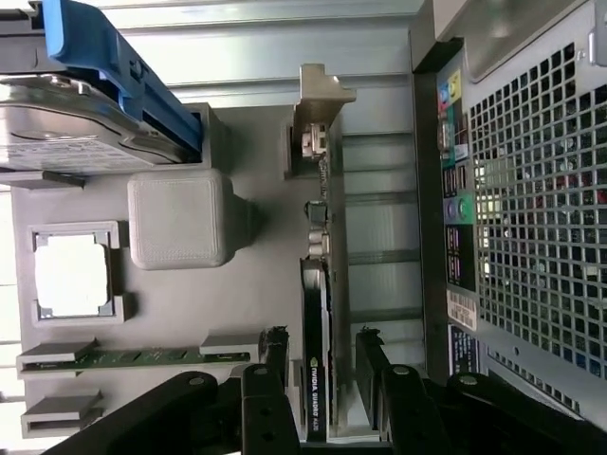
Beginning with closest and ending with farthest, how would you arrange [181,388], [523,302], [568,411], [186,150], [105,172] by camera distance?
[181,388]
[568,411]
[523,302]
[186,150]
[105,172]

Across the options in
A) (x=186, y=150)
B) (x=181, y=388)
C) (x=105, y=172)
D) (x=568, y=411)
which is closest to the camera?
(x=181, y=388)

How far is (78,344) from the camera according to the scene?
0.237 meters

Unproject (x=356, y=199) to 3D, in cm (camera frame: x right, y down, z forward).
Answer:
(3.6, -2.2, 25.1)

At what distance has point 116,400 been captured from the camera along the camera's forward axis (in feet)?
0.804

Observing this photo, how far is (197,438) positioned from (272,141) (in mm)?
187

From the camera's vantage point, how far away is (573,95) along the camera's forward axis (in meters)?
0.126

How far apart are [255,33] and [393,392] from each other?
9.35 inches

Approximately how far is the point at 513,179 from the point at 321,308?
102 millimetres

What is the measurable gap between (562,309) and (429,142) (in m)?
0.132

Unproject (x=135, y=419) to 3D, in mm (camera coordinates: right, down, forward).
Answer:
(-36, 41, 80)

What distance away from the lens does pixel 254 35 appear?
247 millimetres

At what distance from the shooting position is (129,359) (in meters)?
0.226

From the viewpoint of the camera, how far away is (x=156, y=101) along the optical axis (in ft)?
0.463

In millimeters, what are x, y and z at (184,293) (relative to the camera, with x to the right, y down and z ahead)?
(-77, 40, 244)

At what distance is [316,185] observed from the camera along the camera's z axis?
0.245m

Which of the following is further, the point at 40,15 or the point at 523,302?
the point at 523,302

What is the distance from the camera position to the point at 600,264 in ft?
0.384

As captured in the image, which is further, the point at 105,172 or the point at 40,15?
the point at 105,172

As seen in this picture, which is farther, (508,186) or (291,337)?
(291,337)

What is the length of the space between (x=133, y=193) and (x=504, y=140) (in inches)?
6.17

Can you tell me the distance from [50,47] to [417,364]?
0.830ft

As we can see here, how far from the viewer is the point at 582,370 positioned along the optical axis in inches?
5.01
